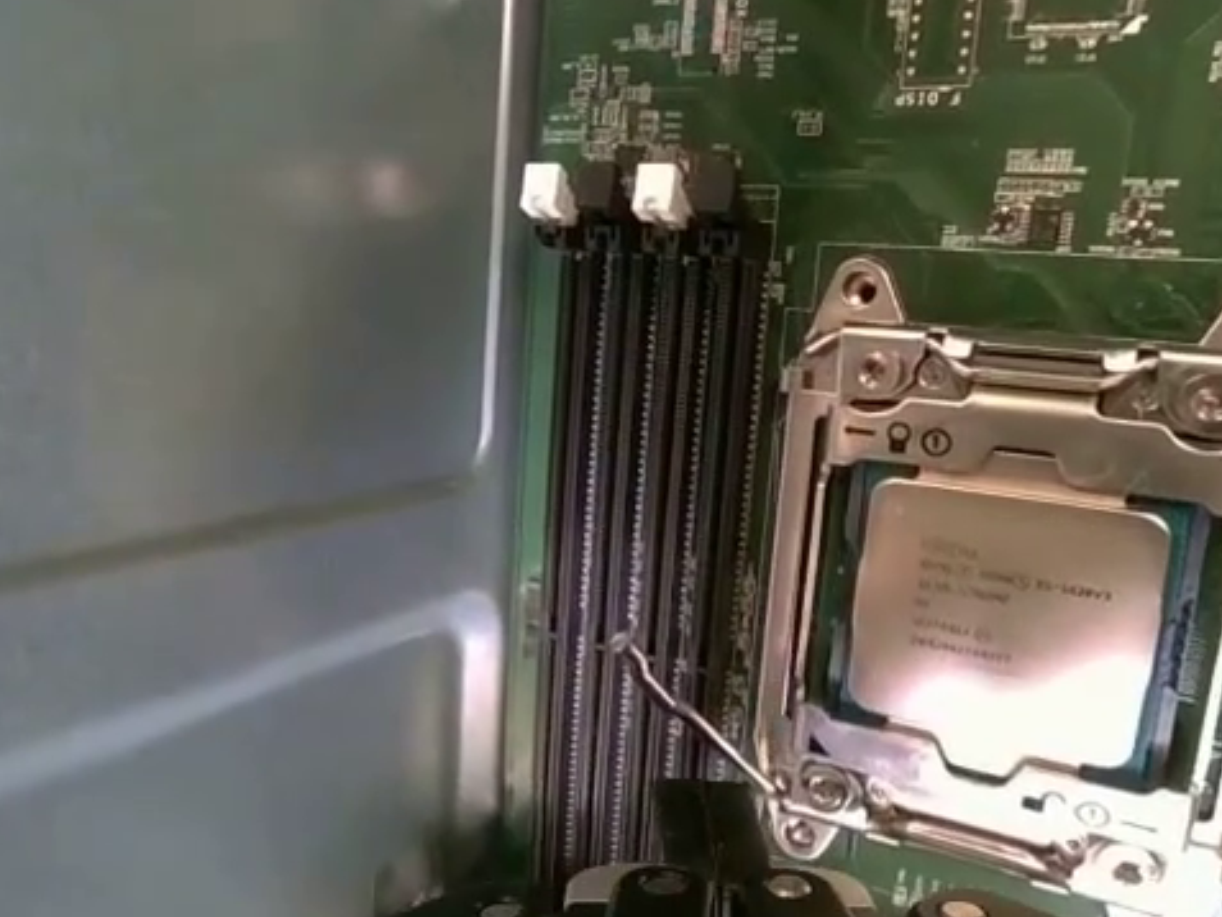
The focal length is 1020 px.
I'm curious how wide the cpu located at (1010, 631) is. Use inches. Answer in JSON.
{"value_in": 1.7}
